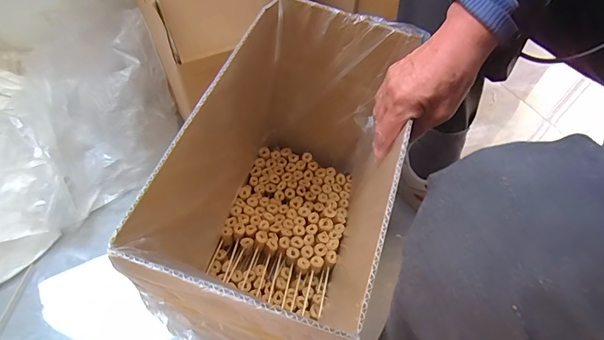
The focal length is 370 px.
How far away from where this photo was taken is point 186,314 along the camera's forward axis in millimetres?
312

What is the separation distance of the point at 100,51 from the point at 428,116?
543 mm

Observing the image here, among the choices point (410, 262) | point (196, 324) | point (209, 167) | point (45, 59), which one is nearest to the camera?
point (410, 262)

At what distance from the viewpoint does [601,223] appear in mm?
139

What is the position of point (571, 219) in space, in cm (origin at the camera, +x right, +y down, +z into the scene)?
(10.1, 1.9, 14.2)

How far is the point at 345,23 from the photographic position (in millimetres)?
482

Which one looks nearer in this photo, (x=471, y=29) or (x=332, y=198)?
(x=471, y=29)

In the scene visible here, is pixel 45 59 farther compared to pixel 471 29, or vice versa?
pixel 45 59

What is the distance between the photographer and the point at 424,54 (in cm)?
37.8

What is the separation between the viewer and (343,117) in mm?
579

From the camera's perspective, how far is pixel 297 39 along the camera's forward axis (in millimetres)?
521

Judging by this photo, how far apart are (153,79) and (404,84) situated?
19.27 inches

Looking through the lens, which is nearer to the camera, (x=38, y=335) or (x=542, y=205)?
(x=542, y=205)

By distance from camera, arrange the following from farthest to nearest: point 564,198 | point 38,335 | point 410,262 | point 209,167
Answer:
point 38,335
point 209,167
point 410,262
point 564,198

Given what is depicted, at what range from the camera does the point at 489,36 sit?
13.98 inches

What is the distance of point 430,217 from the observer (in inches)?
7.20

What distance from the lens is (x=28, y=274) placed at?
55.0 centimetres

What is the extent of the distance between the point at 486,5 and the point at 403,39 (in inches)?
4.97

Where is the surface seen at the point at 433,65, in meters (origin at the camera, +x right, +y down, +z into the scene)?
(0.125, -0.099, 0.366)

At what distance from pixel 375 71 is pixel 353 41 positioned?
51 mm

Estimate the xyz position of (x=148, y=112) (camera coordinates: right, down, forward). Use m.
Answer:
(-0.285, -0.106, 0.672)

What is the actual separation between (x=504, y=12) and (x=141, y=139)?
567 mm

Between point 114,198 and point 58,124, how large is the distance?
0.160 meters
